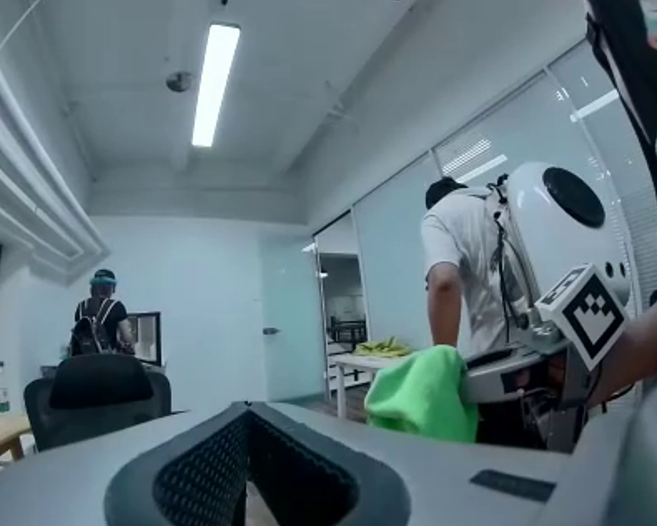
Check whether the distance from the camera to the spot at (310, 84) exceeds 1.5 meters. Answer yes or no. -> Yes.
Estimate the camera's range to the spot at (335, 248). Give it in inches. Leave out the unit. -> 124.9
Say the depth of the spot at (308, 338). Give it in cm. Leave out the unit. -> 273.2
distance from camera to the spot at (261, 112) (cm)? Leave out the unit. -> 220.3
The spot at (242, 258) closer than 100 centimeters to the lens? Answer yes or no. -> No.
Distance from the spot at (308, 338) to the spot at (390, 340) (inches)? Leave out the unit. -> 45.9
